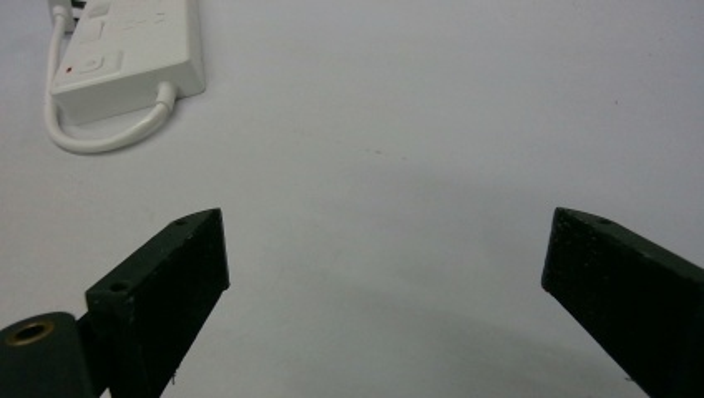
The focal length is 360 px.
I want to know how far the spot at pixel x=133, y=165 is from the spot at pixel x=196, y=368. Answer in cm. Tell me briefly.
About 12.8 cm, straight-line.
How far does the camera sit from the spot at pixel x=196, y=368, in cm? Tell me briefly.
Maybe 12.9 cm.
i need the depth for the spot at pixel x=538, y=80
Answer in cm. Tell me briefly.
21.8 cm or so.
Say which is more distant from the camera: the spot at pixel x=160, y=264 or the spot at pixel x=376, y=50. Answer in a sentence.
That would be the spot at pixel x=376, y=50.
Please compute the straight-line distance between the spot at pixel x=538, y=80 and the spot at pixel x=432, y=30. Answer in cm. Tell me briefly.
approx 9.1 cm
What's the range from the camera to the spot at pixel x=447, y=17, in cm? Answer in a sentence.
It's 28.1 cm away.
